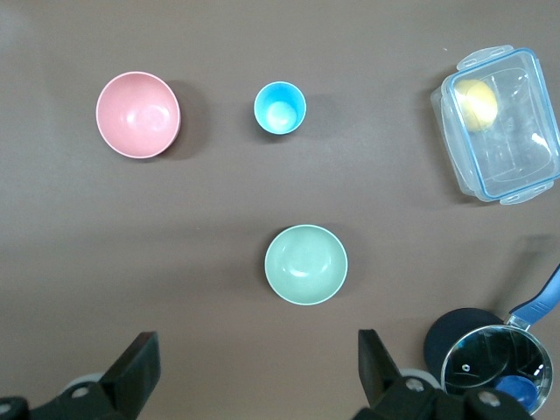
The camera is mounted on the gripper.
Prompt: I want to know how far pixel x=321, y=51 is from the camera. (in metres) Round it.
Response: ~0.57 m

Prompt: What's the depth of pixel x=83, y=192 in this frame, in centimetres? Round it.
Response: ~60 cm

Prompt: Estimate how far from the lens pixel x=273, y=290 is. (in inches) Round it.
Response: ~24 in

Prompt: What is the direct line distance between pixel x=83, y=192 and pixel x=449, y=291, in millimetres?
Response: ~680 mm

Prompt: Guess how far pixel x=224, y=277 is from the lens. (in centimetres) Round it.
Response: ~61 cm

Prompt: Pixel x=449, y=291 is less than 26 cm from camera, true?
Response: nope

